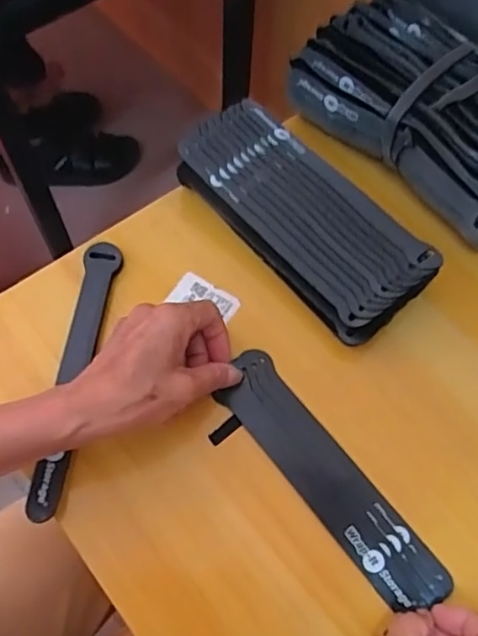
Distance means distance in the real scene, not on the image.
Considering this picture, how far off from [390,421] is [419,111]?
0.226 m

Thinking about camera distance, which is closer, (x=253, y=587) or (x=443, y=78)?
(x=253, y=587)

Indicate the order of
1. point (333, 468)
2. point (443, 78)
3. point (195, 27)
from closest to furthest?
point (333, 468)
point (443, 78)
point (195, 27)

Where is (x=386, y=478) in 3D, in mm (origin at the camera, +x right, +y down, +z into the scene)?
(99, 108, 377)

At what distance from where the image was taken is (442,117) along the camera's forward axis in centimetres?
41.4

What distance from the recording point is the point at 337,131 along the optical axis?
0.467 meters

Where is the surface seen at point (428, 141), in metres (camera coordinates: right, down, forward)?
(0.138, -0.129, 0.414)

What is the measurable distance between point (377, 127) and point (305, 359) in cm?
18.6

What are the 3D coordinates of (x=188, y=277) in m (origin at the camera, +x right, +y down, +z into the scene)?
(-0.038, -0.030, 0.432)

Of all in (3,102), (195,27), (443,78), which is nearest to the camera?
(443,78)

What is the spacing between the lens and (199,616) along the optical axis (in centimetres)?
34.9

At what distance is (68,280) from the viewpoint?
426 millimetres

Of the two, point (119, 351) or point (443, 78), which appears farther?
point (443, 78)

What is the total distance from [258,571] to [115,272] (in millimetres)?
234

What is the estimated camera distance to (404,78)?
437mm

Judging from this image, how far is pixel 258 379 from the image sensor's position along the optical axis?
39.7cm

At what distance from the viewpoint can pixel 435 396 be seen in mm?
404

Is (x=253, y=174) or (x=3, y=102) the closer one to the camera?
(x=253, y=174)

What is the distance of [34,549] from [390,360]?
0.303m

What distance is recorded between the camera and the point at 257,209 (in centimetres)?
43.1

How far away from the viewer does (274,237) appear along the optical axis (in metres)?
0.424

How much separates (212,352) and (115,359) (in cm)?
8.0

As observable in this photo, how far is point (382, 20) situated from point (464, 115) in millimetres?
110
